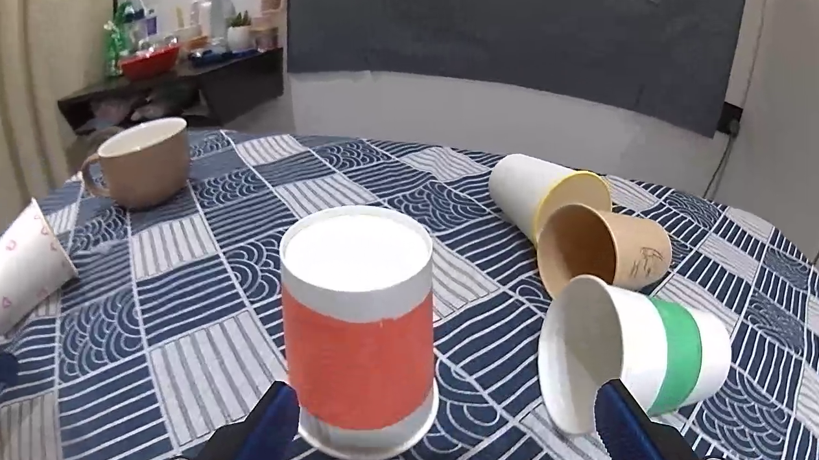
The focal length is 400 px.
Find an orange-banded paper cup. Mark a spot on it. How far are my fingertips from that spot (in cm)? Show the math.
Where the fingertips would meet: pixel (445, 386), depth: about 12.9 cm
Orange-banded paper cup: pixel (354, 265), depth: about 12.5 cm
Ahead = object depth - fingertip depth = 12.5 - 12.9 = -0.4 cm
Right of the fingertips: about -2.9 cm
Down from the fingertips: about -4.0 cm
Total distance = sqrt(ahead^2 + right^2 + down^2) = sqrt((-0.4)^2 + (-2.9)^2 + (-4.0)^2) = 5.0 cm
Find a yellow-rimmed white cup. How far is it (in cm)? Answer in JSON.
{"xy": [531, 189], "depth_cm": 28.2}
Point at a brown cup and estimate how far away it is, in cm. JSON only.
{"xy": [624, 251], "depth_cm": 22.1}
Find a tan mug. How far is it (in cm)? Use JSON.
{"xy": [145, 162], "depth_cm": 27.7}
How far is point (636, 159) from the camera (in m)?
0.938
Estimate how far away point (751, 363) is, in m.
0.224
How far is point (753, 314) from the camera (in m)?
0.275
